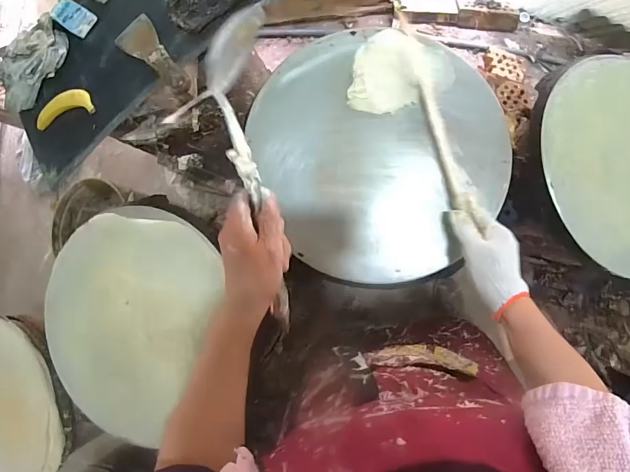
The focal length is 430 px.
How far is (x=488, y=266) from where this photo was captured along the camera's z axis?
0.483 m

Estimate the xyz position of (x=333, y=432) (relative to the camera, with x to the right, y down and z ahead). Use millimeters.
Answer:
(12, 154, 310)

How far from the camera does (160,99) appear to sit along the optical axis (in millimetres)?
663

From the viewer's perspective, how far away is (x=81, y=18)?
61.2 centimetres

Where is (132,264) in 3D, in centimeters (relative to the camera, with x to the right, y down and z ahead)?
(-27.3, 3.9, 59.2)

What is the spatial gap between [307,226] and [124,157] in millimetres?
1141

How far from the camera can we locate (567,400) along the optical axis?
9.30 inches

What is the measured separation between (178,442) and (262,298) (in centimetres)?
17.1

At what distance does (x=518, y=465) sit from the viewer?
0.205 metres

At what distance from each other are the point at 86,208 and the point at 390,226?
953 mm

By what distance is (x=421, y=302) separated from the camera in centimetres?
130.4

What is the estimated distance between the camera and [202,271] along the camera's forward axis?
0.573 meters

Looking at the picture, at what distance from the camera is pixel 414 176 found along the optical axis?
1.970 ft

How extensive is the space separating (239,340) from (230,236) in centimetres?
9.8

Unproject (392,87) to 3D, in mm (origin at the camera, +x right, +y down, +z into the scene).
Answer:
(109, -217, 587)

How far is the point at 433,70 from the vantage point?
0.585 meters
